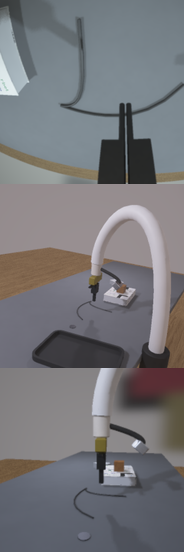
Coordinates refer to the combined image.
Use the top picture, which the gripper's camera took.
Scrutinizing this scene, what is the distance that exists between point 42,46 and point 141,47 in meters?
0.127

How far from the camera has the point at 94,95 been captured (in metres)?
0.201

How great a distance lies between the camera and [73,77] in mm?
187

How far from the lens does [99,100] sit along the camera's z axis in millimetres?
206

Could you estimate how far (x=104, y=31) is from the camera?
5.44 inches

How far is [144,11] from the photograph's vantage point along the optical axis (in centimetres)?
11.3

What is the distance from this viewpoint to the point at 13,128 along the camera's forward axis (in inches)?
13.68

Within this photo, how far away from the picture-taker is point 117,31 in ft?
0.441

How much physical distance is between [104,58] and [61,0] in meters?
0.089

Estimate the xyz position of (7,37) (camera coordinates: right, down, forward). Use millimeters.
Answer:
(-123, -73, 152)

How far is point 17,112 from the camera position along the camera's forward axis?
0.283 meters

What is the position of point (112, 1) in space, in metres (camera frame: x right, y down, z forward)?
(0.015, -0.094, 0.115)

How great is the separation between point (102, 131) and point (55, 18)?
21.5 cm

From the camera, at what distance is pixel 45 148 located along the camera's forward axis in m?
0.384

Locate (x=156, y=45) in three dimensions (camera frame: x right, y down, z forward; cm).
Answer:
(7.1, -5.5, 13.3)

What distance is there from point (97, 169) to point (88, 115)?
31.8 centimetres
